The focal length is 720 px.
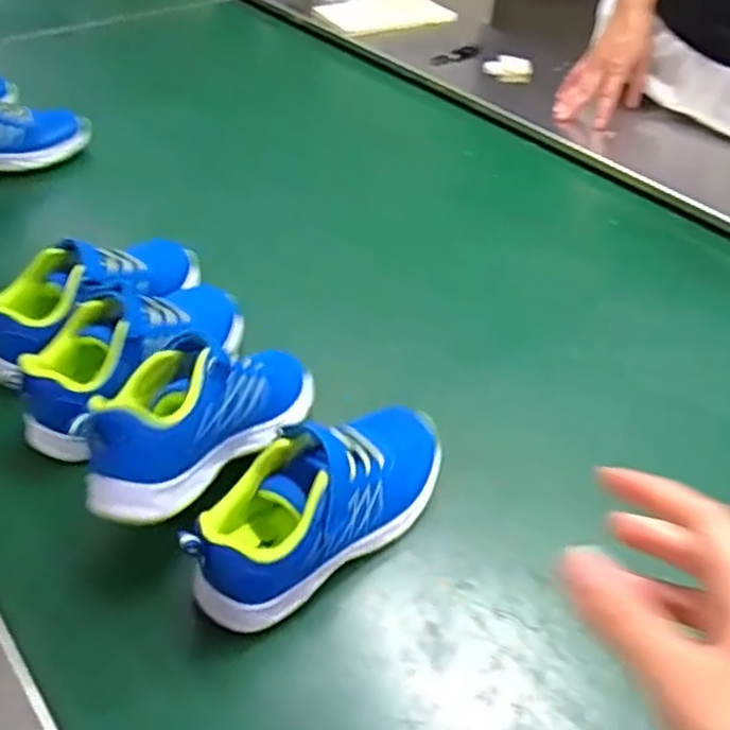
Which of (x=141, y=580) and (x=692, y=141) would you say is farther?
(x=692, y=141)

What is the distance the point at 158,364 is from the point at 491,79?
31.28 inches

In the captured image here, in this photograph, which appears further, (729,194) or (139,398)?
(729,194)

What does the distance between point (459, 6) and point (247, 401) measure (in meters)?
2.437

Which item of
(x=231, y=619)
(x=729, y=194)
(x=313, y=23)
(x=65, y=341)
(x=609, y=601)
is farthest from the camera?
(x=313, y=23)

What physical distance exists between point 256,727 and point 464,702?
0.120 meters

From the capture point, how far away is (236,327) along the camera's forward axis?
24.44 inches

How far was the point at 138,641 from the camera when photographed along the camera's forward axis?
434 millimetres

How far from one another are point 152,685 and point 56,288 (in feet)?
1.078

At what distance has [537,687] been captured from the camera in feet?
1.400

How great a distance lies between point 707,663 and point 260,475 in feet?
0.952

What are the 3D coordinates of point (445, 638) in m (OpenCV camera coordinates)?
(0.050, 0.169, 0.449)

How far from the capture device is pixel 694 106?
36.25 inches

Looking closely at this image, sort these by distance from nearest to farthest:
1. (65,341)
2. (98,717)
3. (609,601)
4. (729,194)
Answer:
1. (609,601)
2. (98,717)
3. (65,341)
4. (729,194)

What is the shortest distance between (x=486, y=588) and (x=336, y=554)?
102 millimetres

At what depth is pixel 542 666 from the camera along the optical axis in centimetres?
43.4

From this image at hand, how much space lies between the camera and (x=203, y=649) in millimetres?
432

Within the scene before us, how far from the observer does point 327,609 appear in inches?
18.14

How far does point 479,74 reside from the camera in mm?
1068

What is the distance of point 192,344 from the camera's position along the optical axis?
0.488 metres

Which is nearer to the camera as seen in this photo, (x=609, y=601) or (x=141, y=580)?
(x=609, y=601)

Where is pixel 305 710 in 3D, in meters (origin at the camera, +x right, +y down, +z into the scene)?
(-0.034, 0.199, 0.416)

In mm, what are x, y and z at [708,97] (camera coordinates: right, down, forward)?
(428, -334, 901)
